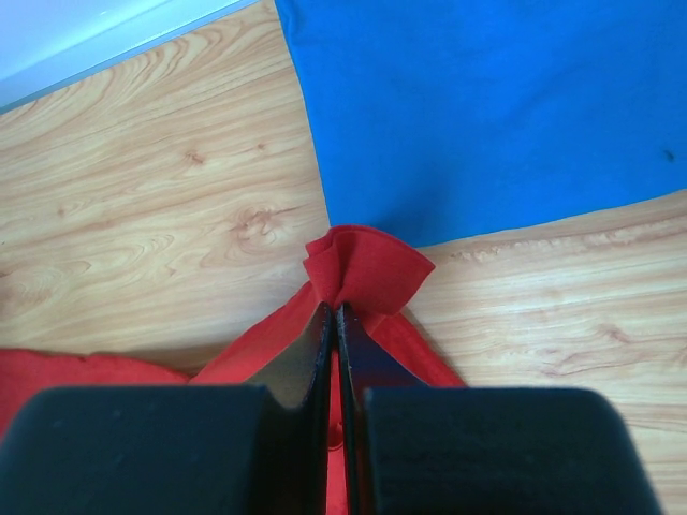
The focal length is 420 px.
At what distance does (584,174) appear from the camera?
8.65 inches

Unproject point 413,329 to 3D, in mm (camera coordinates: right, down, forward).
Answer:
(51, 50, 282)

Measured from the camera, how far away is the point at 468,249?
10.55 inches

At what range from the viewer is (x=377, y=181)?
24.8 centimetres

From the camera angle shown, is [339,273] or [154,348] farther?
[154,348]

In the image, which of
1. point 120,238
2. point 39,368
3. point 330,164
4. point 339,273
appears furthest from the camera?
point 39,368

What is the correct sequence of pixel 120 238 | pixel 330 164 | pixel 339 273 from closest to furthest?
pixel 339 273 < pixel 330 164 < pixel 120 238

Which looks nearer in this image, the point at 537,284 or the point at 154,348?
the point at 537,284

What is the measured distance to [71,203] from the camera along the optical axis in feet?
1.181

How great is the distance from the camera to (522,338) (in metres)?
0.266

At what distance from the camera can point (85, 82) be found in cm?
33.8

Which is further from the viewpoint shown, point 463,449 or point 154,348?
point 154,348

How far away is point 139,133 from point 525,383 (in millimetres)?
340

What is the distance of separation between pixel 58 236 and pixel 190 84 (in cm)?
19.0

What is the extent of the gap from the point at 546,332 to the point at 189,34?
324 mm

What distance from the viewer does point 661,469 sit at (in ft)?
0.828

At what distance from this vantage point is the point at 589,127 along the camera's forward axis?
21.6 centimetres

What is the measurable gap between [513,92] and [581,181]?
0.060 metres

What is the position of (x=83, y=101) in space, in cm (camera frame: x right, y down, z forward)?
(-21.2, -12.8, 34.1)

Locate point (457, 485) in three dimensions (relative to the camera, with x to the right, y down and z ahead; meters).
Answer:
(0.009, 0.017, 0.030)

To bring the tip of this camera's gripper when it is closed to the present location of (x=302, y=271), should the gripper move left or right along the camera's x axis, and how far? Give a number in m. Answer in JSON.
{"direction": "left", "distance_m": 0.026}

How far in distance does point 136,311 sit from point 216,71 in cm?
20.8

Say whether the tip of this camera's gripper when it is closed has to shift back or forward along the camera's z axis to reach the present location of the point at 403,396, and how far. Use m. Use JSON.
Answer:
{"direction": "back", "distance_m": 0.115}

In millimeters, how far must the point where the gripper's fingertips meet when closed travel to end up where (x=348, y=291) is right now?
9

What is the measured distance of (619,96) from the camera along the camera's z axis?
0.211 metres

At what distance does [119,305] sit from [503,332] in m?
0.312

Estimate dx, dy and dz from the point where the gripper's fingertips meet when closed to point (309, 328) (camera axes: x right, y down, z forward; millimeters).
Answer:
(-7, 0, -33)
